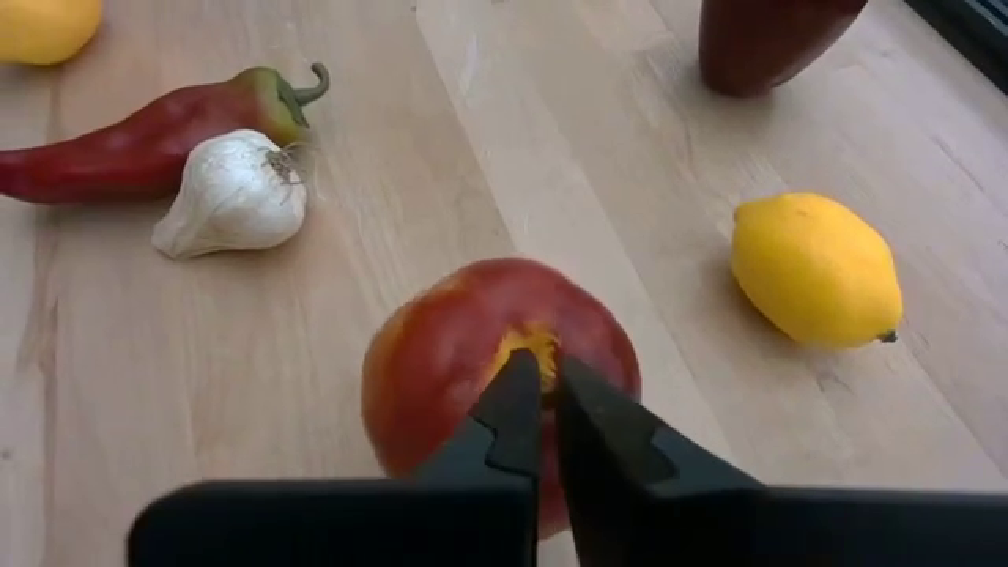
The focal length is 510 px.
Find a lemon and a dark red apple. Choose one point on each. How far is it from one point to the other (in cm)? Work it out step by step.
Lemon: pixel (813, 266), depth: about 18.4 cm
Dark red apple: pixel (506, 306), depth: about 12.6 cm
Offset in the image plane: about 11.1 cm
Depth offset = 18.4 - 12.6 = 5.8 cm
Total distance = sqrt(offset in the image plane^2 + depth offset^2) = sqrt(11.1^2 + 5.8^2) = 12.5 cm
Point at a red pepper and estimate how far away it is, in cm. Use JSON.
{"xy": [120, 164], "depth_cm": 20.7}
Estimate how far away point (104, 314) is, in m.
0.206
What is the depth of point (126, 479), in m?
0.179
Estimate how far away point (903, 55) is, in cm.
30.1
